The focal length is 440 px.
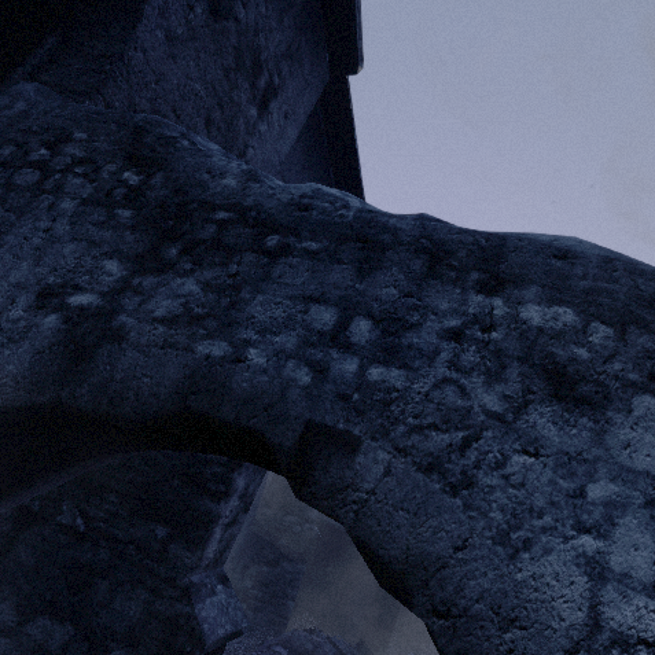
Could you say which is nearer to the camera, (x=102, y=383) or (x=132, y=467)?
(x=102, y=383)

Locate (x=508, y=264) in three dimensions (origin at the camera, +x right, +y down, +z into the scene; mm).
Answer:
(573, -200, 1329)

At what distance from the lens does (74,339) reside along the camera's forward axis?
1.55m

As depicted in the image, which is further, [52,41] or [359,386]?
[52,41]

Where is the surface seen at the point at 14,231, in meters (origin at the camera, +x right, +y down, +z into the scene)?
(-1.25, -0.39, 1.87)

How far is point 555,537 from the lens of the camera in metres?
0.99

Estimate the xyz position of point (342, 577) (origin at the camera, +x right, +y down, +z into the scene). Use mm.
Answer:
(379, 5491, 9954)

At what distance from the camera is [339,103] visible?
549 cm

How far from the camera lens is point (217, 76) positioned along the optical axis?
325 cm

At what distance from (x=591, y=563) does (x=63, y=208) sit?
7.02ft

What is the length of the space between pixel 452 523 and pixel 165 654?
218 centimetres

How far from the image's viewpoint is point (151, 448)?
1.98 m

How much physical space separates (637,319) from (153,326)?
58.7 inches

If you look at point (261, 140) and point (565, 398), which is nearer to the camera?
point (565, 398)

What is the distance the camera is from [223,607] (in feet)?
9.10

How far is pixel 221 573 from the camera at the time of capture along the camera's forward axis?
3050mm

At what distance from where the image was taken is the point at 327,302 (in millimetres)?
1412

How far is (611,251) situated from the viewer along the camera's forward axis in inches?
54.1

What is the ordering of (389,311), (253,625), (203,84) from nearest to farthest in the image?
(389,311) < (203,84) < (253,625)

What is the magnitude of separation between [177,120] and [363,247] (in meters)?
2.24

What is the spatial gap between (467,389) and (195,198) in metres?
1.25

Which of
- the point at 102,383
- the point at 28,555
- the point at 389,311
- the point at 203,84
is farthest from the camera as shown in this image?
the point at 203,84

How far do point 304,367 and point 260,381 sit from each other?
0.14 m
